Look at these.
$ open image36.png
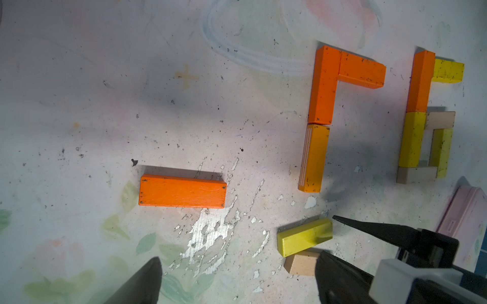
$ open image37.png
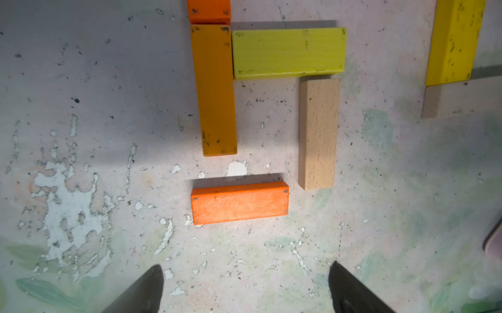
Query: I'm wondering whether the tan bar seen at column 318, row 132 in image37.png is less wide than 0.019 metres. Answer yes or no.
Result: no
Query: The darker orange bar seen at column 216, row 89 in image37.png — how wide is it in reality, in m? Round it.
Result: 0.03 metres
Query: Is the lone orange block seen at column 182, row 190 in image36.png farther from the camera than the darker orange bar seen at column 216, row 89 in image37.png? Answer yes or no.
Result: yes
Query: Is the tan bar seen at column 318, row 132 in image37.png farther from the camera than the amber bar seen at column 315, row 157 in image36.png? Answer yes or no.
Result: no
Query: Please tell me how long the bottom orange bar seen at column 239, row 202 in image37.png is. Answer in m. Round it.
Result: 0.09 metres
